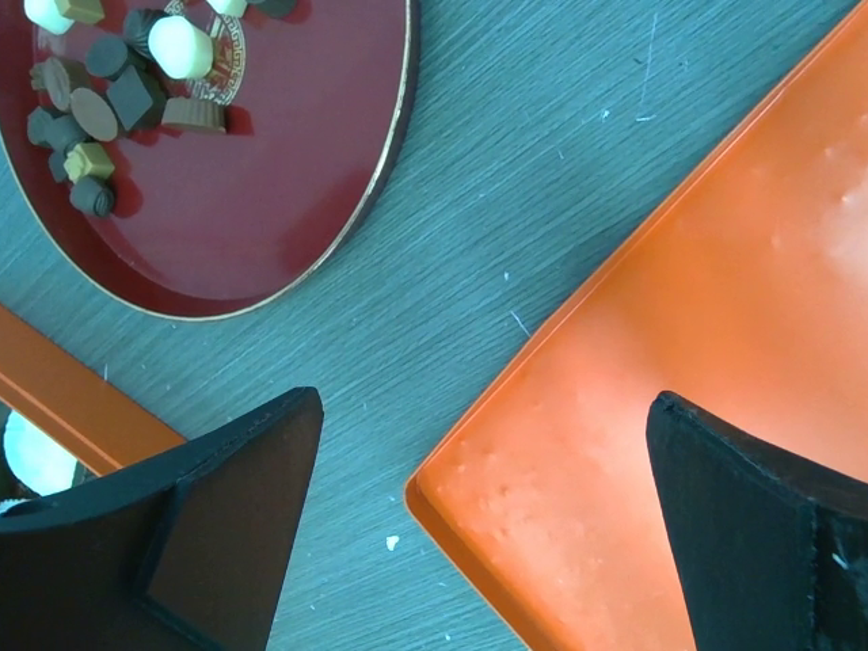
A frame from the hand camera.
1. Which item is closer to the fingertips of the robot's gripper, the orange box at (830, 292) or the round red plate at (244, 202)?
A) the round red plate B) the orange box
B)
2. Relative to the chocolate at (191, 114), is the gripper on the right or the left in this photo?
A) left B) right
B)
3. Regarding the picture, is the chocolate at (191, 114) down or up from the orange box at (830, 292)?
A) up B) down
A)
